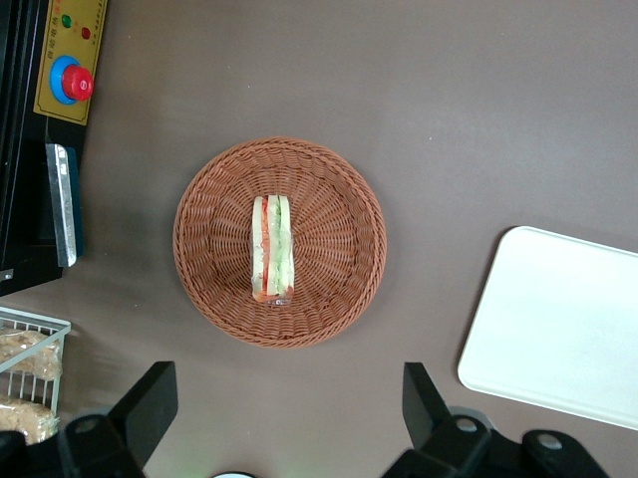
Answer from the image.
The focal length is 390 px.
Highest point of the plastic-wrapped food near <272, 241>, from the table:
0.114 m
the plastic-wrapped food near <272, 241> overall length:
0.149 m
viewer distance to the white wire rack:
0.616 m
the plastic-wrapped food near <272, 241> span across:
0.049 m
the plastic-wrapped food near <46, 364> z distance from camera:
0.580 m
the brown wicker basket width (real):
0.294 m
